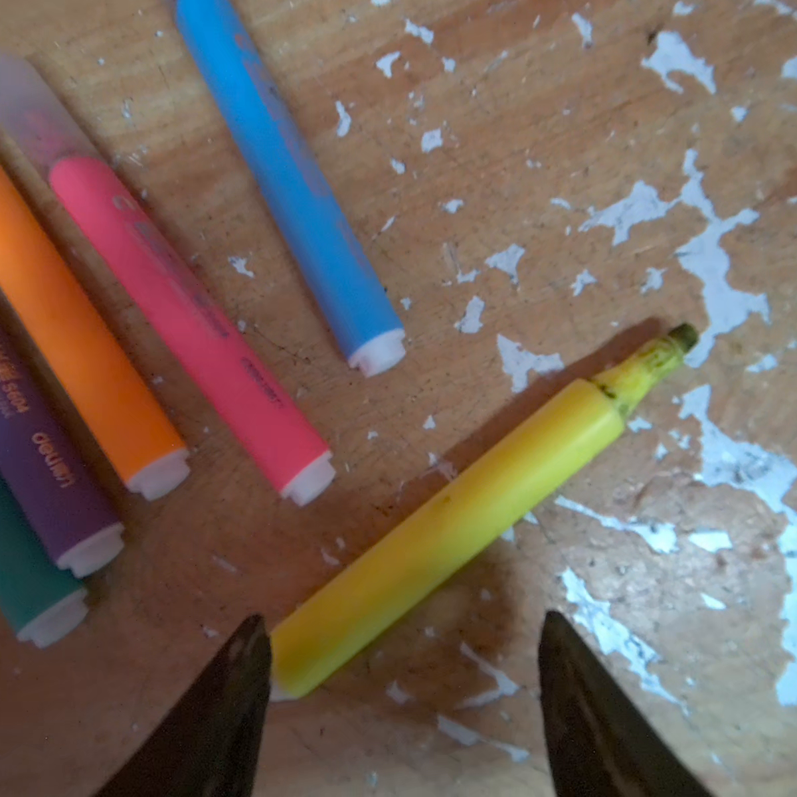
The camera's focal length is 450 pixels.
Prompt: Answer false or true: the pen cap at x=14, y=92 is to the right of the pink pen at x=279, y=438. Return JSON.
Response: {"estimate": "false"}

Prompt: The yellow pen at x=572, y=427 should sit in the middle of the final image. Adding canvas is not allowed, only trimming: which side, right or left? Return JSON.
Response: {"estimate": "left"}

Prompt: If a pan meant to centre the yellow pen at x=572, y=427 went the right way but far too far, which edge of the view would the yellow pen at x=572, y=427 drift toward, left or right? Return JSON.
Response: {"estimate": "left"}

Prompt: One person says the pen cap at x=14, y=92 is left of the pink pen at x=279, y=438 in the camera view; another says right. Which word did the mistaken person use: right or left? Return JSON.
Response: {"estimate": "right"}

